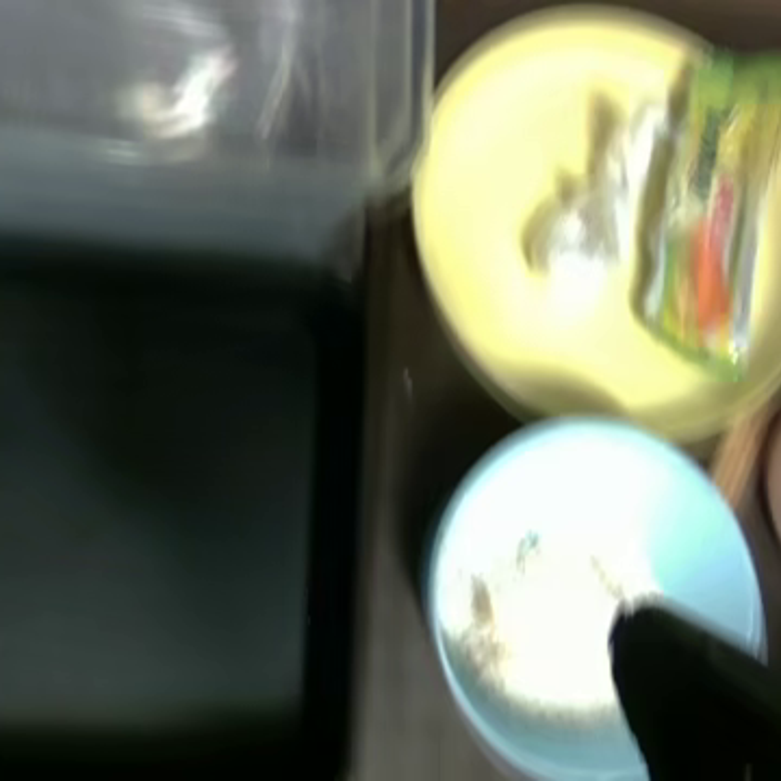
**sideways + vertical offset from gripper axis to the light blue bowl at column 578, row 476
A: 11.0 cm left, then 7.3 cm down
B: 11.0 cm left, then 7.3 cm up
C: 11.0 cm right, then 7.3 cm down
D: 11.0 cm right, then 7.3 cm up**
C

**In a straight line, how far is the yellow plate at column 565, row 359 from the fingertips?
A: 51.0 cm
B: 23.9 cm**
B

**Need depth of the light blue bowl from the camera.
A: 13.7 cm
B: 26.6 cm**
B

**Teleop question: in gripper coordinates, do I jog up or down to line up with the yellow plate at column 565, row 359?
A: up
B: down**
B

